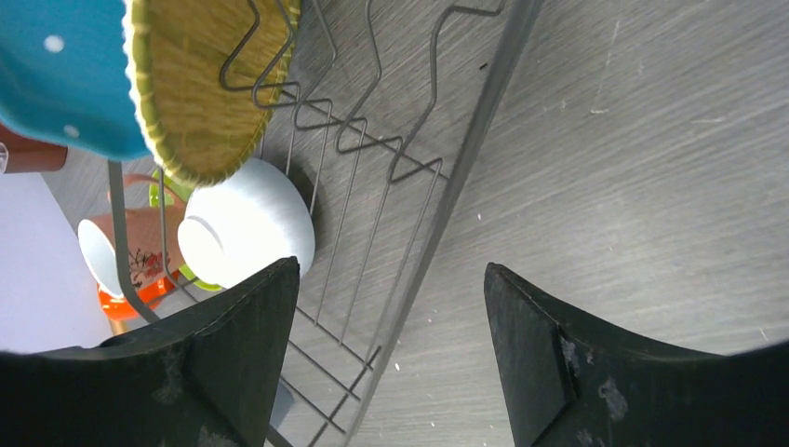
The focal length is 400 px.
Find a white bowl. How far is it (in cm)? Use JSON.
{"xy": [245, 228], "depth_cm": 29.8}
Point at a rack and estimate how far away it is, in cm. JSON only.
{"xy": [332, 306], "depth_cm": 38.6}
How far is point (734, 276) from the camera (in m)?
0.205
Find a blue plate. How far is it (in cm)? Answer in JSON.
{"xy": [67, 106], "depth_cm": 21.4}
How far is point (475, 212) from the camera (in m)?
0.272
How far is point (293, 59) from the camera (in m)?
0.312
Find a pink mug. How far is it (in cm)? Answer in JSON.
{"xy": [143, 221], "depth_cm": 38.4}
